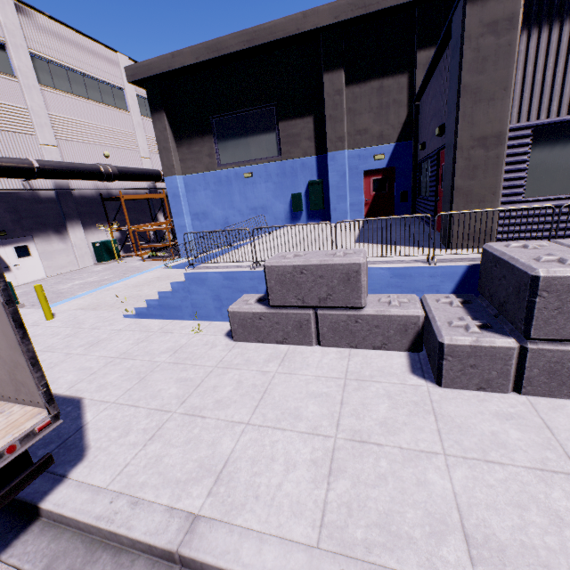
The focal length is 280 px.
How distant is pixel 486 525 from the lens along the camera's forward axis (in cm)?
259

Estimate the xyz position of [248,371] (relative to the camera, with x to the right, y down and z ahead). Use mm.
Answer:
(-687, 1615, 5301)

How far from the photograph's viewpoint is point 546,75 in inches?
221

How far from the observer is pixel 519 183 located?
247 inches

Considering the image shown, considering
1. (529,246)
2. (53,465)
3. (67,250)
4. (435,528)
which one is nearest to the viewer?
(435,528)

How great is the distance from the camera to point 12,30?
611 inches

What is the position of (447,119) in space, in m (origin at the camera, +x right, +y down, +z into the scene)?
(3.88, -3.94, 6.80)

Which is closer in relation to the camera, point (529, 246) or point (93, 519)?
point (93, 519)

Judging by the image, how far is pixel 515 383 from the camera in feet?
13.4

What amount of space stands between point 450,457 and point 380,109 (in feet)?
47.7

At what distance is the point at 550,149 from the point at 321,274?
566 centimetres

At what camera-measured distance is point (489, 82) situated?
5746 mm

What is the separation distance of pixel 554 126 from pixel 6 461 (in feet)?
33.1

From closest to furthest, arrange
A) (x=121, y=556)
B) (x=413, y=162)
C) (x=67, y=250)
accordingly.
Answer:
(x=121, y=556), (x=413, y=162), (x=67, y=250)

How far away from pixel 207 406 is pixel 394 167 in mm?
13842

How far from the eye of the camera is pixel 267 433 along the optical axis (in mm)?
3861

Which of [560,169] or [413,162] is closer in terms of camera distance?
[560,169]

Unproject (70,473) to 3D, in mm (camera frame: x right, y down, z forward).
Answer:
(-2685, 2361, 3572)

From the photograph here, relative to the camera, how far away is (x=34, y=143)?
1664 centimetres

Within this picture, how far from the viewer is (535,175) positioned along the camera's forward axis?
6254 millimetres

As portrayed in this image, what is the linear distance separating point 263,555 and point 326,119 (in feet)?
51.2

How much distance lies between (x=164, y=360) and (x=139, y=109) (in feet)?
85.1

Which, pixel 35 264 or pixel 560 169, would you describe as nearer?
pixel 560 169
